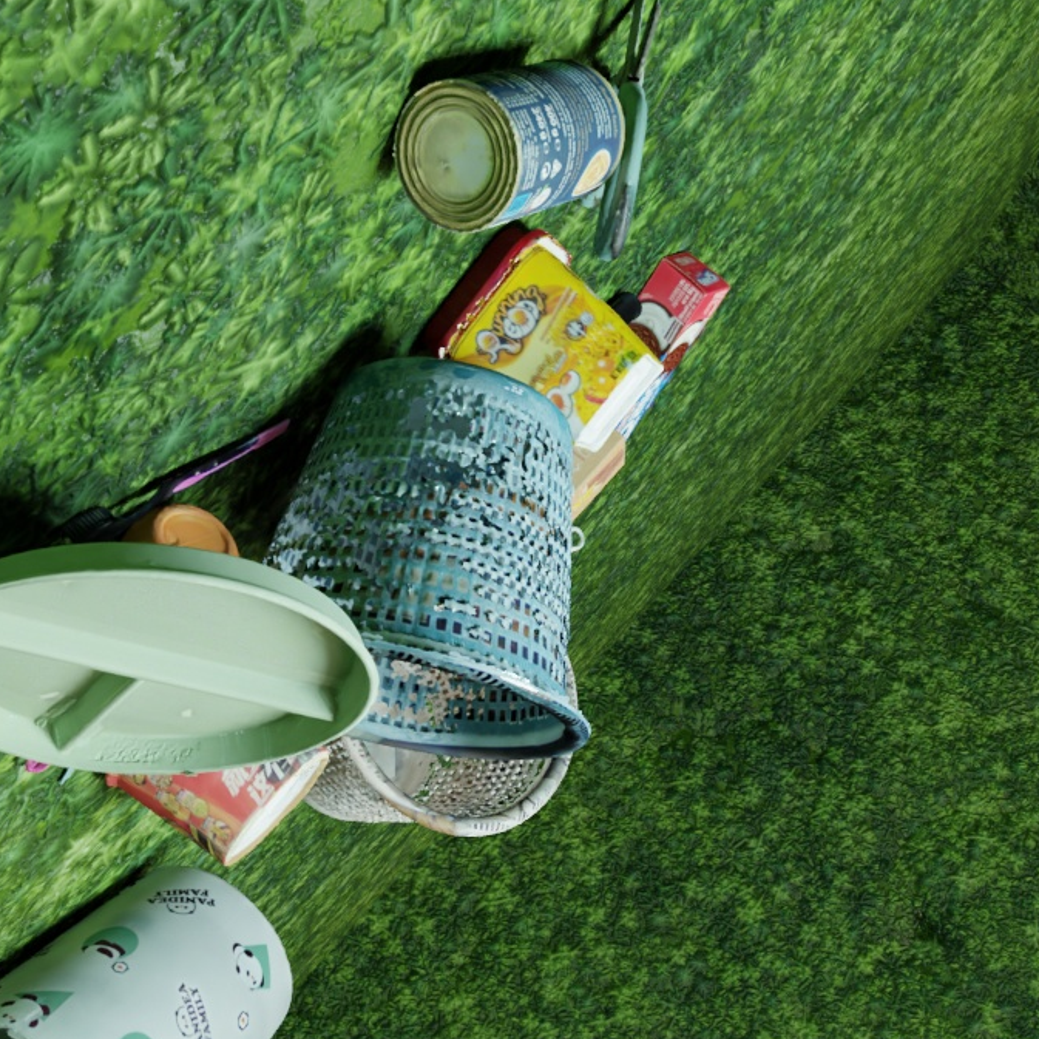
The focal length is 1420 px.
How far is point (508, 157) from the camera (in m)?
0.689
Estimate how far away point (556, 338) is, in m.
0.883
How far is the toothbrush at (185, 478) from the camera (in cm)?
77.9
